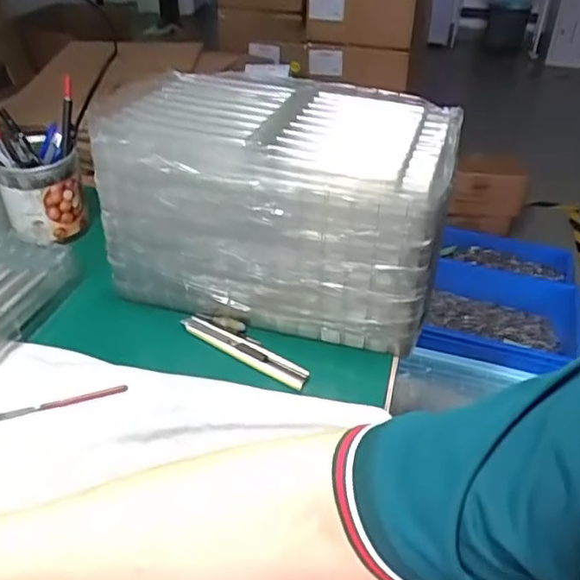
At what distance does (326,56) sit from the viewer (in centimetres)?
168.7

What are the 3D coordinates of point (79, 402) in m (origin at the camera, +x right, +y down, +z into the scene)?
(-0.159, 0.085, 0.471)

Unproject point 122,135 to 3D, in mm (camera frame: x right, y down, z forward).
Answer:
(-131, -120, 483)

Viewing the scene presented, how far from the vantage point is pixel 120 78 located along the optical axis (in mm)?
1172

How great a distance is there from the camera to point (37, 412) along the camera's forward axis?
0.46 meters

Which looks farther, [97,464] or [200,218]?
[200,218]

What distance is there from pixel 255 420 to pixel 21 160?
0.33 meters

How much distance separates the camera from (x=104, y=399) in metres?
0.47

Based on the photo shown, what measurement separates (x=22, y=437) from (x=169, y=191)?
0.697 ft

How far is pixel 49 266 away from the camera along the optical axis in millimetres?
593

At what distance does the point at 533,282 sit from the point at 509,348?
241 mm

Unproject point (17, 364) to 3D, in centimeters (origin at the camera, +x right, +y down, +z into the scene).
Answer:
(-22.0, 6.0, 50.2)

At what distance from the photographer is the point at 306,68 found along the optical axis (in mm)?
1618

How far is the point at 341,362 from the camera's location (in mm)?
535

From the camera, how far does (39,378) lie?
490 millimetres

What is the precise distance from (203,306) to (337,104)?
0.739 feet

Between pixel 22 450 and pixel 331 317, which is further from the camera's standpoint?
pixel 331 317

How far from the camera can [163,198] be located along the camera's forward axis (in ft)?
1.62

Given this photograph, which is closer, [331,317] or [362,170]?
[331,317]

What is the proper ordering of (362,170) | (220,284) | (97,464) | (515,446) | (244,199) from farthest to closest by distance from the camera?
(362,170), (220,284), (244,199), (97,464), (515,446)

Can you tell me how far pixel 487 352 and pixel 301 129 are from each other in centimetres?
86.3

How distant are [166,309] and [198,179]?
0.14m

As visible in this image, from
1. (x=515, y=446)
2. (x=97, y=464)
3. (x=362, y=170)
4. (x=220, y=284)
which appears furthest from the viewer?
(x=362, y=170)
